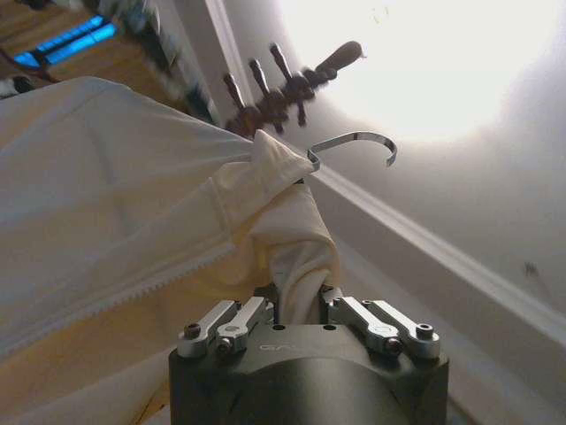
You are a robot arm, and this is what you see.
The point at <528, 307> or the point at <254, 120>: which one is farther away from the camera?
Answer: the point at <528, 307>
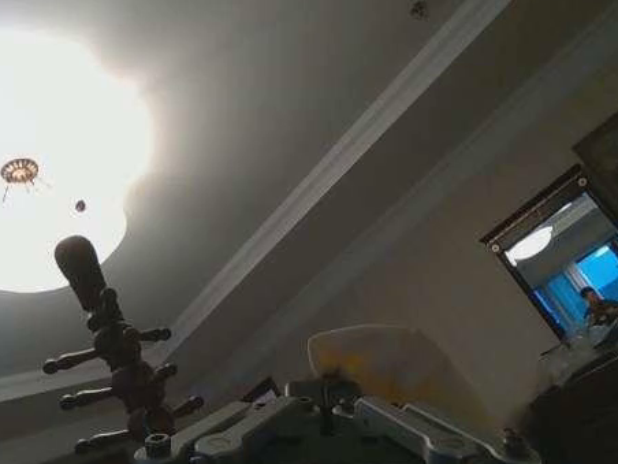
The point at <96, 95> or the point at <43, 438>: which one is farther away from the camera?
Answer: the point at <43, 438>
